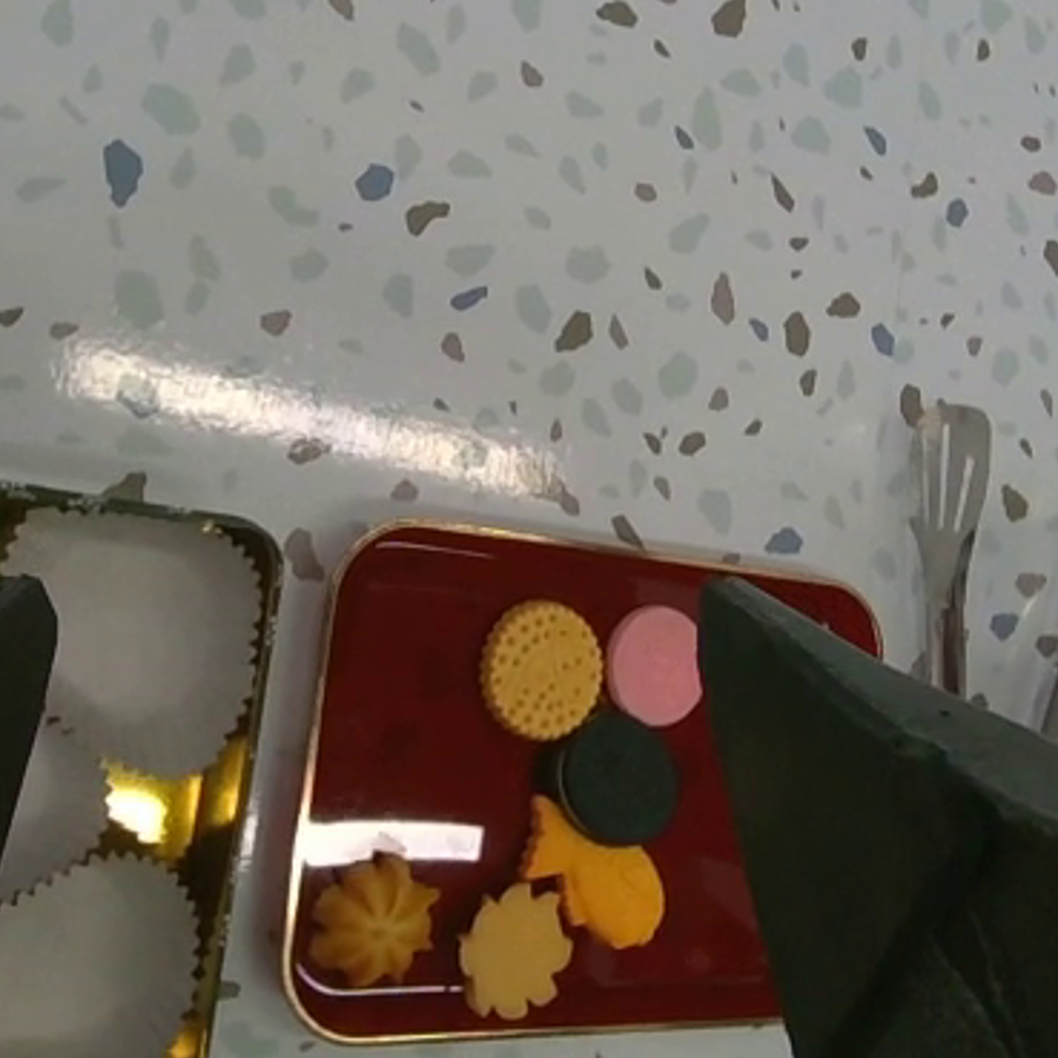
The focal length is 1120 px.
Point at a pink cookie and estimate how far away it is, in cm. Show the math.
Location: (652, 658)
Opposite edges: (647, 606), (659, 726)
Size in the image = √((659 - 647)² + (726 - 606)²) = 121 px
Physical size ≈ 4.5 cm
Distance = focal length × physical size / size in the image = 1120 × 4.5 / 121 = 41.7 cm
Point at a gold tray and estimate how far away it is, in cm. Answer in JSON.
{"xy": [173, 818], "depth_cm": 32.2}
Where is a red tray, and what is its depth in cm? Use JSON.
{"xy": [417, 775], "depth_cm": 38.3}
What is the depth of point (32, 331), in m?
0.347
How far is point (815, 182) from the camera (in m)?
0.488
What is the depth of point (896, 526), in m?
0.490
